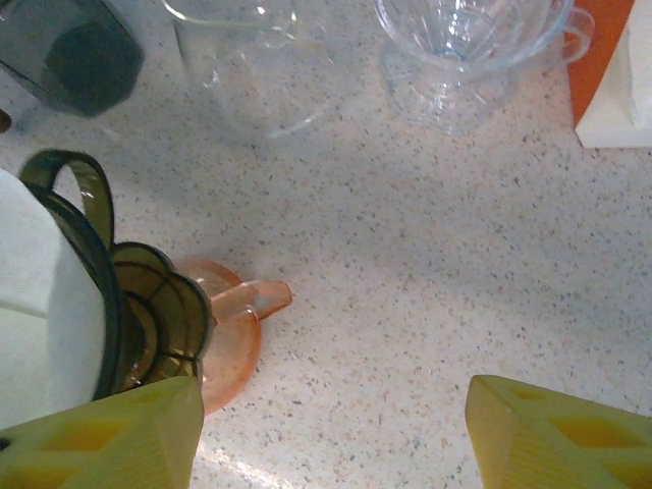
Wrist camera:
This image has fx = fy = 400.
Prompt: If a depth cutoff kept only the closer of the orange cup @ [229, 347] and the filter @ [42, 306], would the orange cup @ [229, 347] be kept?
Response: no

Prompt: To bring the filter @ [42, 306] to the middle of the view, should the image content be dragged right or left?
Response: right

